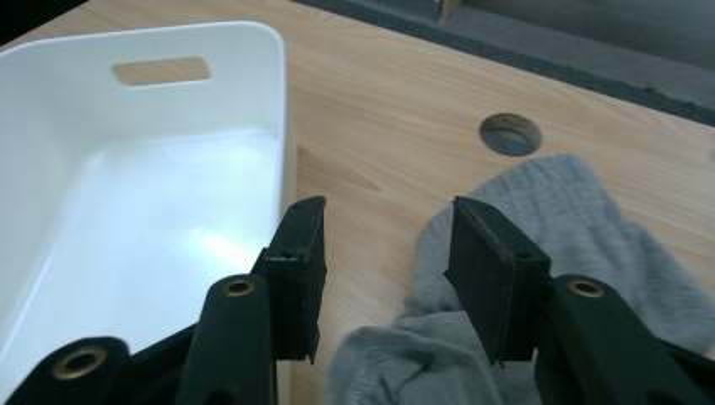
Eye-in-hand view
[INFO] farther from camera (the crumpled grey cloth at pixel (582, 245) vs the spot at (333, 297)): The spot at (333, 297)
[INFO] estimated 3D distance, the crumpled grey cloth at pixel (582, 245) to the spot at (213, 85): 26.1 cm
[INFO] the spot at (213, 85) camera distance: 27.7 cm
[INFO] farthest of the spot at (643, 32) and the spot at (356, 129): The spot at (643, 32)
